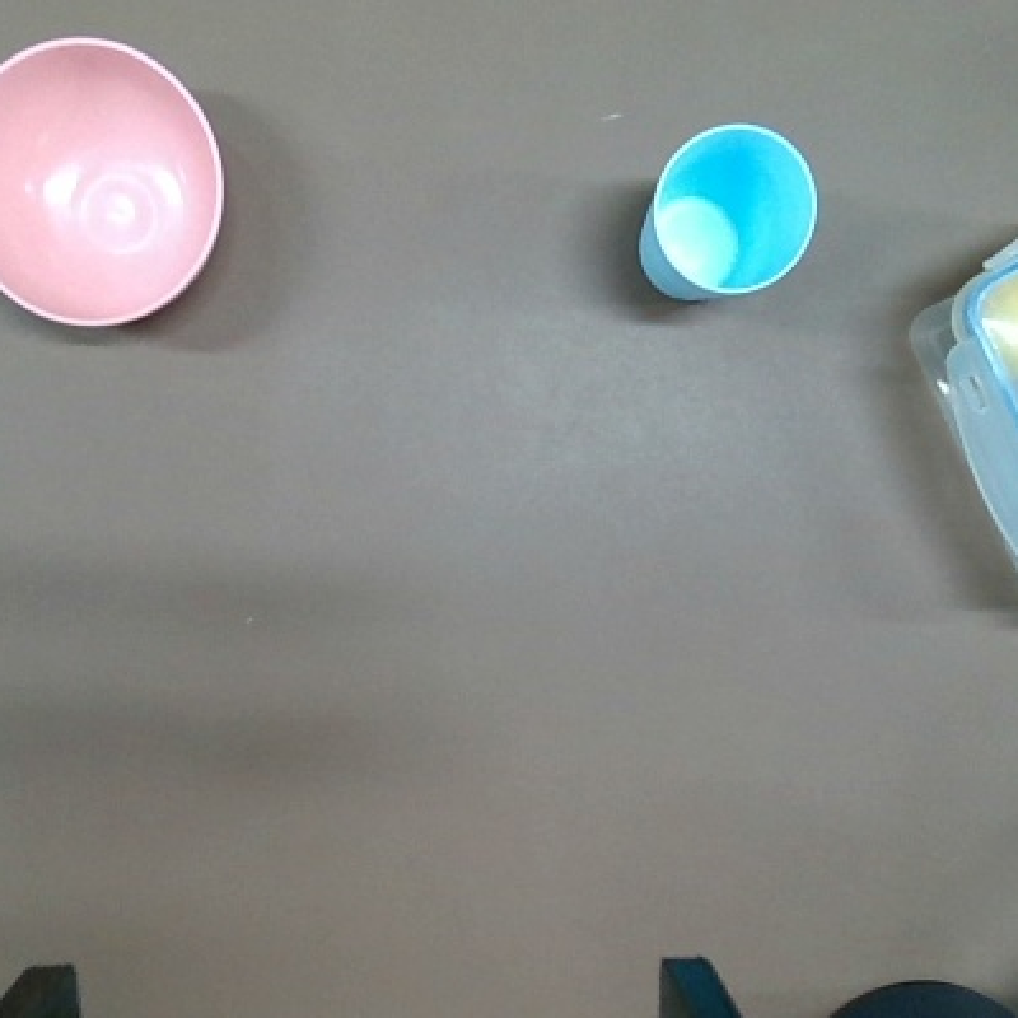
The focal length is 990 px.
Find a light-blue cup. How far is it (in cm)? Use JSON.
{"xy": [729, 222], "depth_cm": 52.8}
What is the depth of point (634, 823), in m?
0.584
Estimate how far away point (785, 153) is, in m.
0.460
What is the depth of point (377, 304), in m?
0.539
